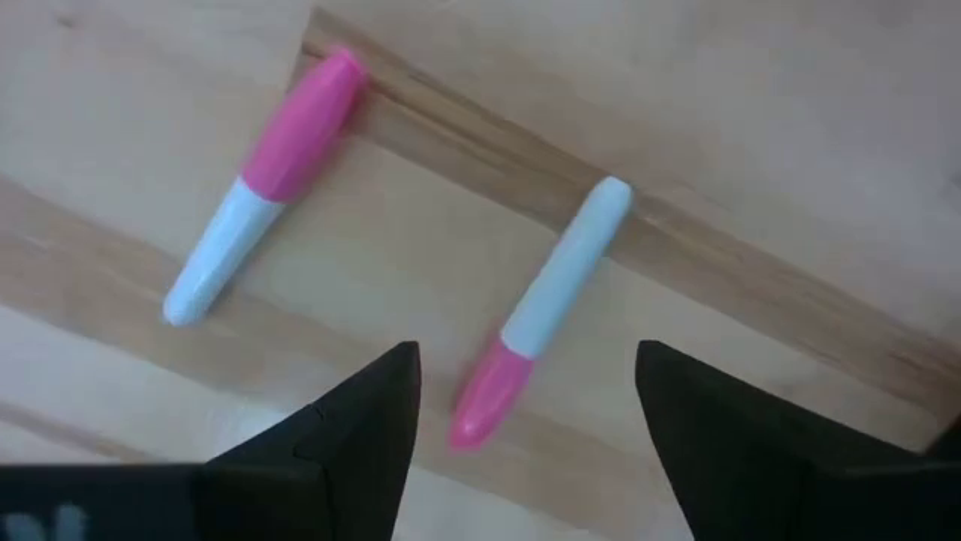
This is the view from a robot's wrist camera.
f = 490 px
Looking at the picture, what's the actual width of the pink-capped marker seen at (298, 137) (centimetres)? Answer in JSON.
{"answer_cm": 1.2}
